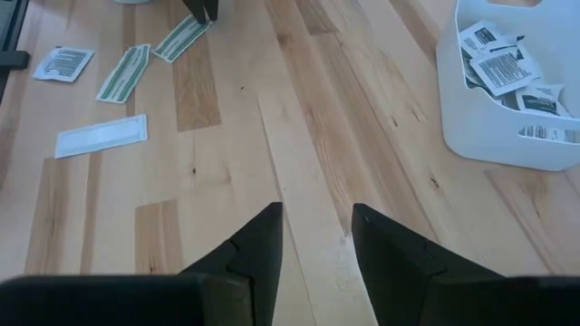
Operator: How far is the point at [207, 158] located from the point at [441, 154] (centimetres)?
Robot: 23.6 cm
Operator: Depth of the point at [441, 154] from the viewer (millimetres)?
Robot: 299 mm
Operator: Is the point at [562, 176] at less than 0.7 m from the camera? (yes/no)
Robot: yes
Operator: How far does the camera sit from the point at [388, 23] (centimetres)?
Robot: 40.1 cm
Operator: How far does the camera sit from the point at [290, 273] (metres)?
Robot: 0.240 m
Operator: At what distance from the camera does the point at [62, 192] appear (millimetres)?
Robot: 273 mm
